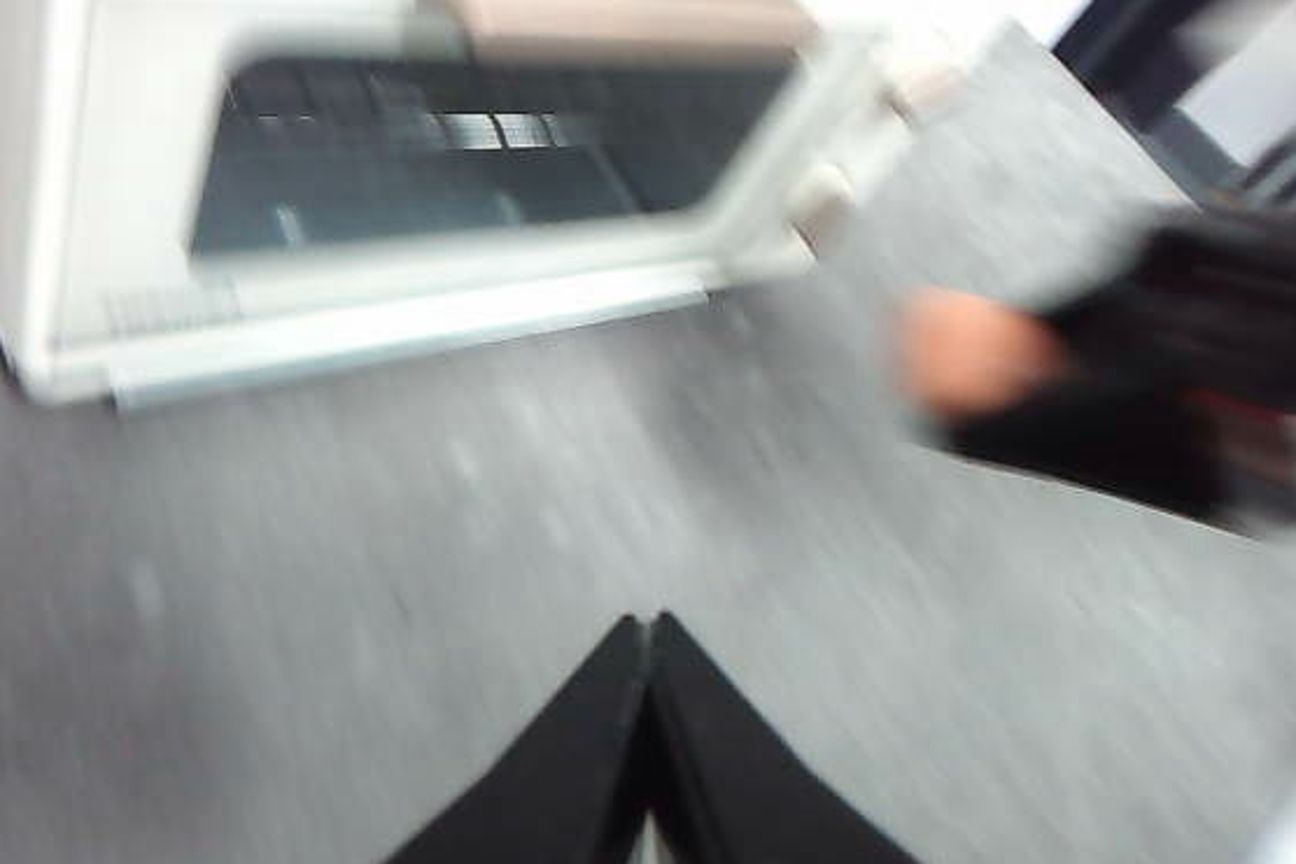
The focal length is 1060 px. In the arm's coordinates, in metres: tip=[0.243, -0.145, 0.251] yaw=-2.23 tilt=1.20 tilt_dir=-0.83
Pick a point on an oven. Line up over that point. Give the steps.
Oven: pixel (50, 178)
Where the gripper would land: below the image
Error right in the image ≈ -0.121 m
Error up in the image ≈ 0.158 m
Image right, in the arm's axes = (cos(yaw), sin(yaw)) = (cos(-2.23), sin(-2.23)) = (-0.612, -0.790)
Image up, in the arm's axes = (-sin(yaw), cos(yaw)) = (0.790, -0.612)
Move = error right × image right + error up × image up = -0.121 × (-0.612, -0.790) + 0.158 × (0.790, -0.612) = (0.199, -0.001) m
Target = tip + move = (0.243, -0.145) + (0.199, -0.001) = (0.442, -0.146) m
Distance to move = √(0.199² + (-0.001)²) = 0.199 m
Lined up before moving (within 0.02 m)? 0.199 ≥ 0.02, so no
